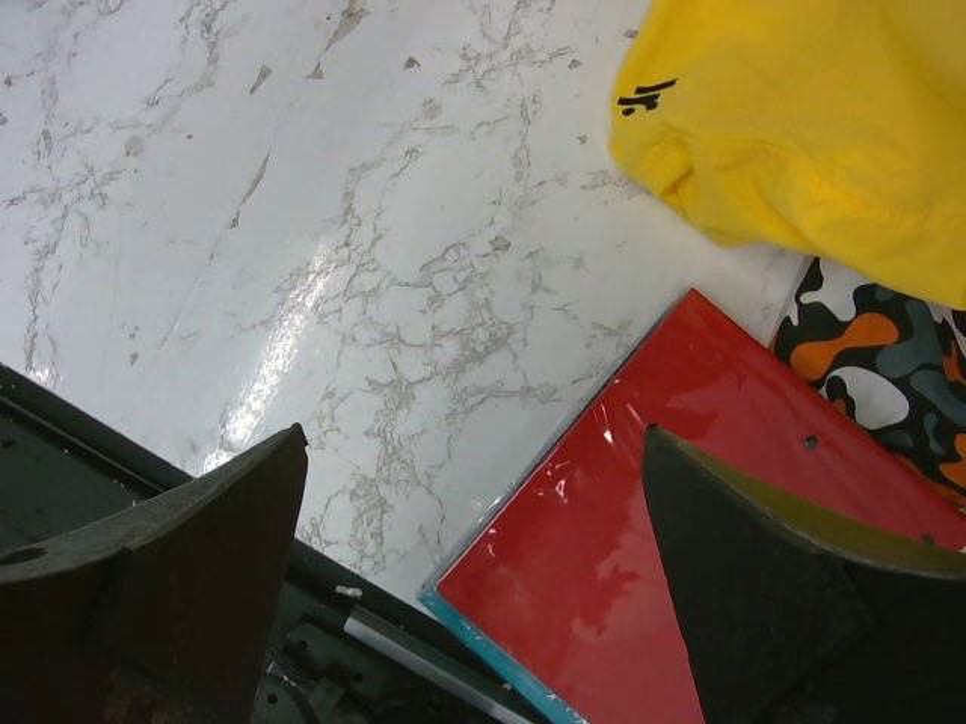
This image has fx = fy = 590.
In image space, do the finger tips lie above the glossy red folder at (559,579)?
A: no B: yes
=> B
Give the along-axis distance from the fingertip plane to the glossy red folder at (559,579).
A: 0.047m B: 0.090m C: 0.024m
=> A
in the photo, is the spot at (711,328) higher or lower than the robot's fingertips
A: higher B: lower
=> A
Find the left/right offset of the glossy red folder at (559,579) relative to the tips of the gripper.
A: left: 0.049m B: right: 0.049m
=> B
